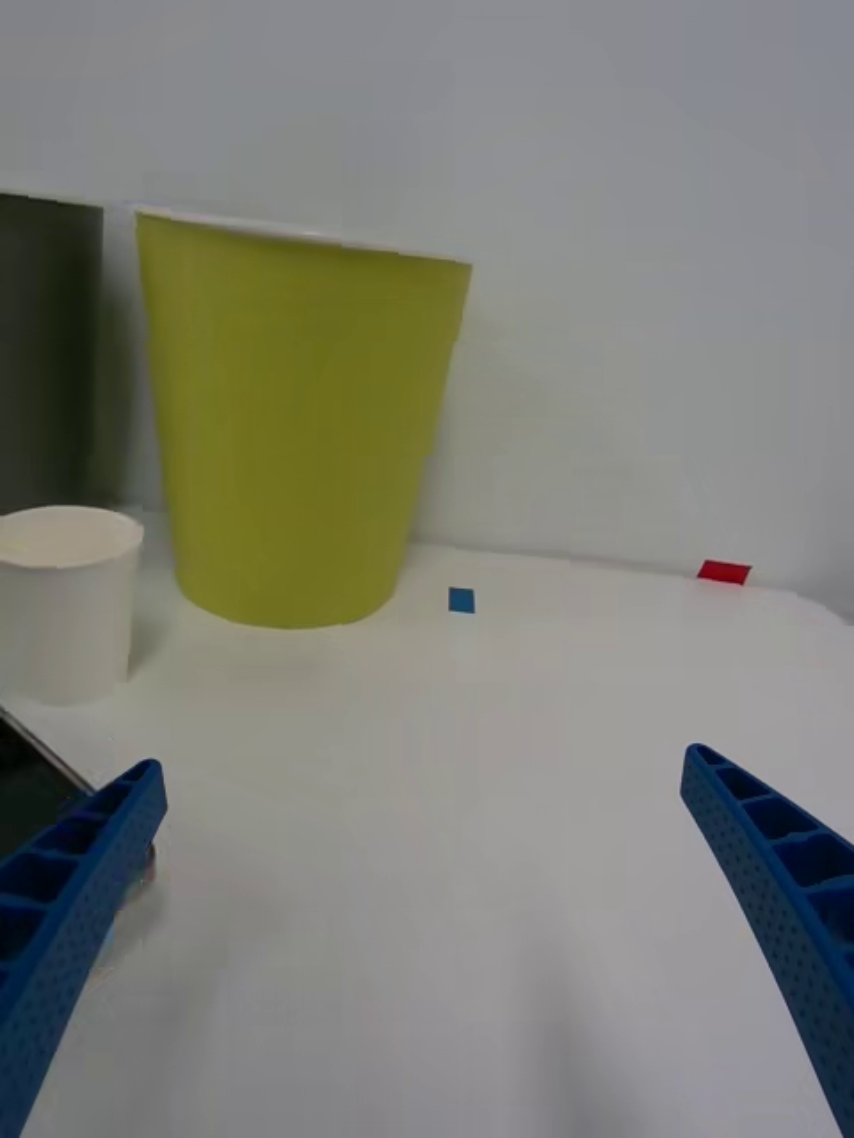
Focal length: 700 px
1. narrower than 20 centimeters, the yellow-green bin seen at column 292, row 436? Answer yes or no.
Yes.
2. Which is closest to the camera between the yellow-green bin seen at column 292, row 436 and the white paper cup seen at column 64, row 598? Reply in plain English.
Measured from the camera, the closer of the yellow-green bin seen at column 292, row 436 and the white paper cup seen at column 64, row 598 is the white paper cup.
